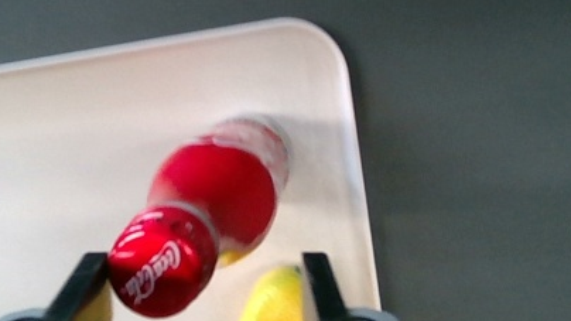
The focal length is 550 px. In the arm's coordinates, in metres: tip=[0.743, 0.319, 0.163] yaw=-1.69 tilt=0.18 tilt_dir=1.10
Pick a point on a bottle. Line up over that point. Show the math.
Bottle: at (215, 193)
Going straight down, the gripper lands at: (198, 278)
Gap right in the picture ≈ -0.003 m
Gap up in the picture ≈ 0.015 m
Picture right, in the arm's axes = (cos(yaw), sin(yaw)) = (cos(-1.69), sin(-1.69)) = (-0.119, -0.993)
Picture up, in the arm's axes = (-sin(yaw), cos(yaw)) = (0.993, -0.119)
Move = gap right * picture right + gap up * picture up = -0.003 * (-0.119, -0.993) + 0.015 * (0.993, -0.119) = (0.015, 0.001) m
Goal = tip + move = (0.743, 0.319) + (0.015, 0.001) = (0.758, 0.320) m
Distance to move = sqrt(0.015^2 + 0.001^2) = 0.015 m
Lined up before moving (within 0.02 m)? 0.015 < 0.02, so yes
